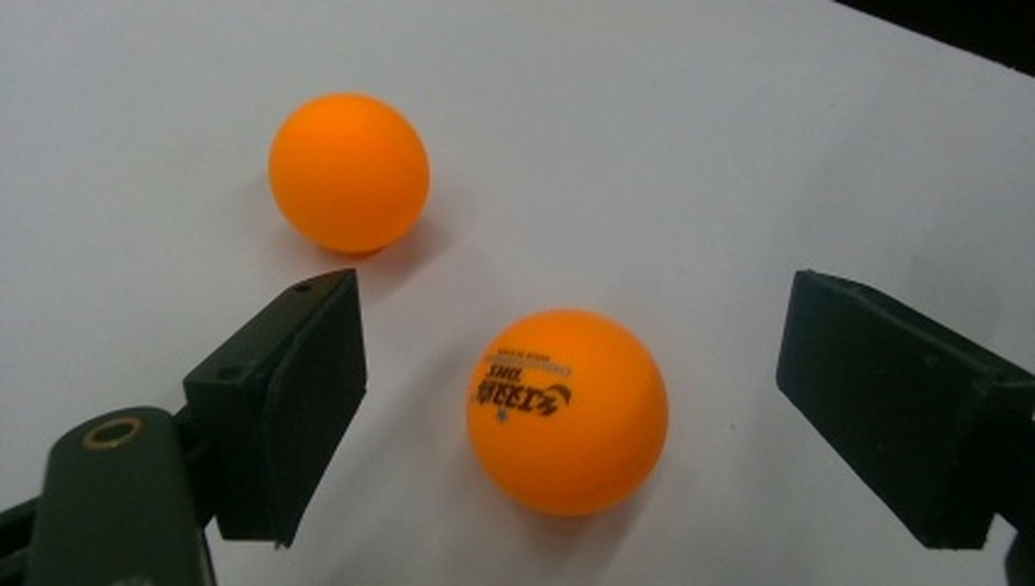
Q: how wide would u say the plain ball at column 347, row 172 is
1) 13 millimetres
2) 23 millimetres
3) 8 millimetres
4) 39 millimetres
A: 4)
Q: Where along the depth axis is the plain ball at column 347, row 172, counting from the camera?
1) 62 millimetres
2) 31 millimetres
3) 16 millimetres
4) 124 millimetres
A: 4)
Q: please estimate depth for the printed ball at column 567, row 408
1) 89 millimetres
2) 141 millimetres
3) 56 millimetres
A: 1)
